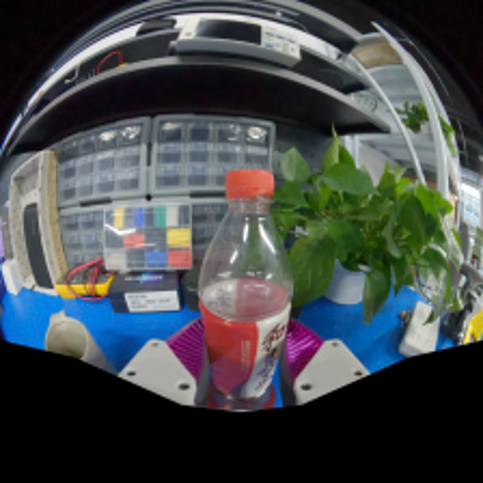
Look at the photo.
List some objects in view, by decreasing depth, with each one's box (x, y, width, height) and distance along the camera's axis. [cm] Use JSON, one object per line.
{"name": "gray plastic drawer organizer", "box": [190, 198, 39, 65], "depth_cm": 40.9}
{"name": "gray plastic drawer organizer", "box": [149, 114, 127, 82], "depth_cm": 35.4}
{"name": "colorful component box", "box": [104, 203, 88, 69], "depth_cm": 32.5}
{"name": "black cardboard box", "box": [108, 272, 73, 41], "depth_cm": 28.6}

